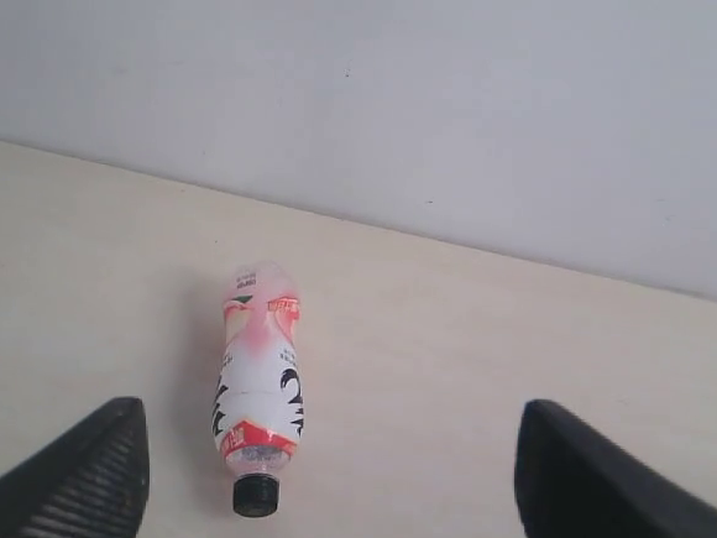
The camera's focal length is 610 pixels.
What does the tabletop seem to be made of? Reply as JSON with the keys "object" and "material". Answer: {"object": "tabletop", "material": "wood or wood-look laminate"}
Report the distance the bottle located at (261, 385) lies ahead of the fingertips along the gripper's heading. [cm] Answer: 28.6
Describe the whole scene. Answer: A single bottle lies on its side on a plain, light tan surface, with its dark cap toward the camera. Behind the surface is a plain pale grey area, and two dark, blurry gripper fingers reach in from the bottom left and bottom right.
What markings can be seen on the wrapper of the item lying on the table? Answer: It is white and pink with red patches and black curling shapes.
